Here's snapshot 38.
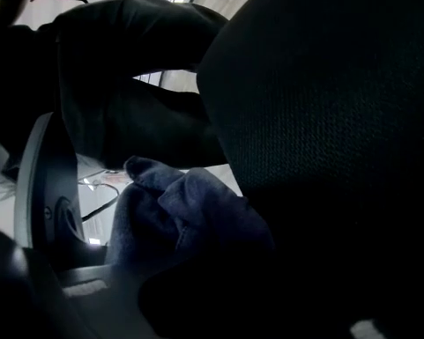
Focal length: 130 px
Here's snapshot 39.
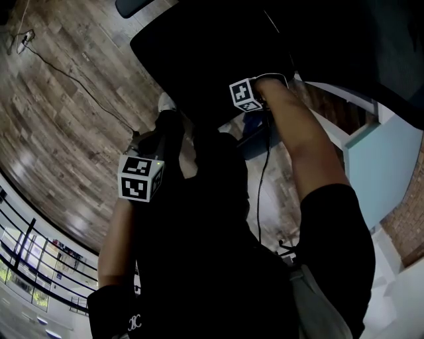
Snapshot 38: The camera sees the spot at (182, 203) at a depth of 113 millimeters.
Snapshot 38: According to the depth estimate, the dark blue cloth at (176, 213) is 109 millimeters from the camera.
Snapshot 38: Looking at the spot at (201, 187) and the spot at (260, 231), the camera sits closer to the spot at (260, 231).
